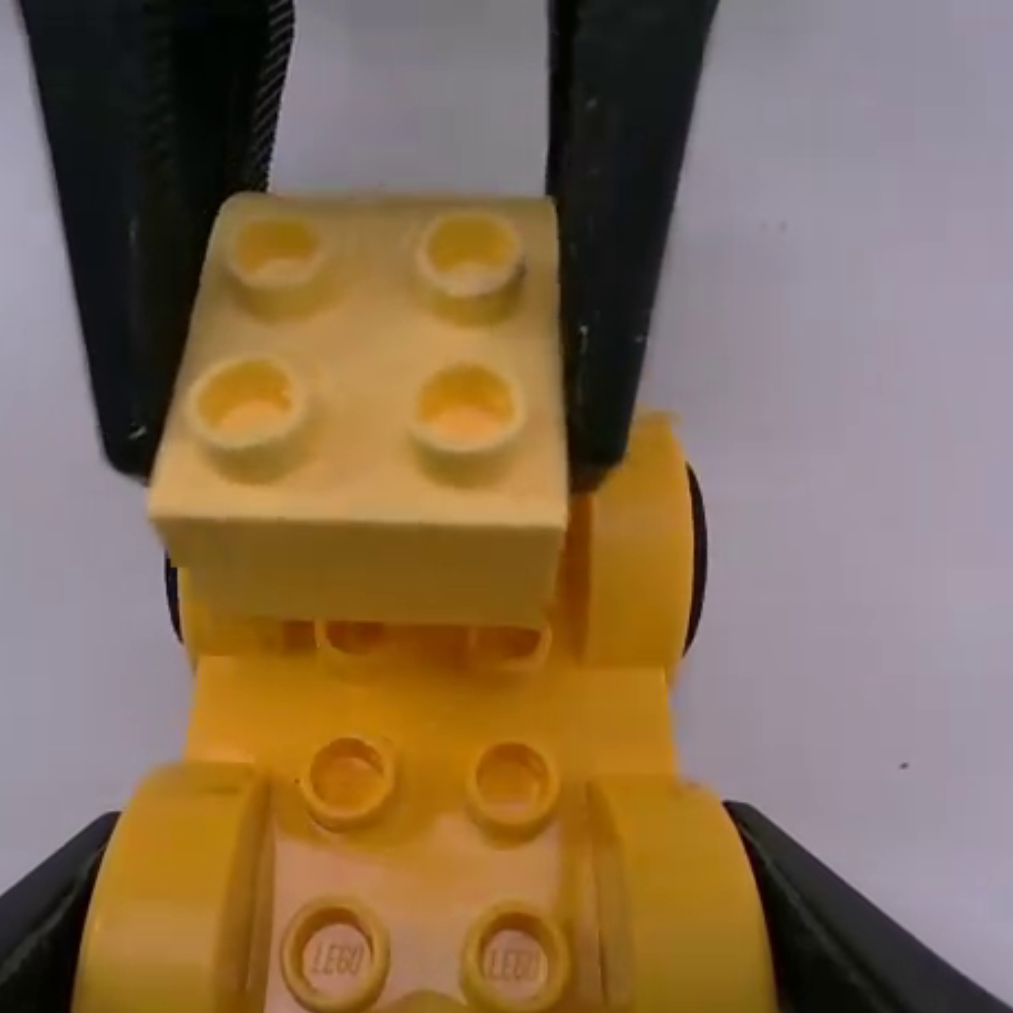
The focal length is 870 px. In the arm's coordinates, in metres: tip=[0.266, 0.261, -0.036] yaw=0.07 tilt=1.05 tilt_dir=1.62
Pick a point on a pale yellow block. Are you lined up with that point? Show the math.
Pale yellow block: at (362, 455)
Going straight down, the gripper lands at: (428, 861)
Gap right in the image: about -0.006 m
Gap up in the image: about 0.019 m
Image right, in the arm's axes = (cos(yaw), sin(yaw)) = (cos(0.07), sin(0.07)) = (0.998, 0.070)
Image up, in the arm's axes = (-sin(yaw), cos(yaw)) = (-0.070, 0.998)
Move = gap right * image right + gap up * image up = -0.006 * (0.998, 0.070) + 0.019 * (-0.070, 0.998) = (-0.007, 0.019) m
New position = tip + move = (0.266, 0.261) + (-0.007, 0.019) = (0.259, 0.280) m
Length of the move = sqrt((-0.007)^2 + 0.019^2) = 0.02025 m
Lined up (within 0.02 m)? 0.02025 >= 0.02, so no
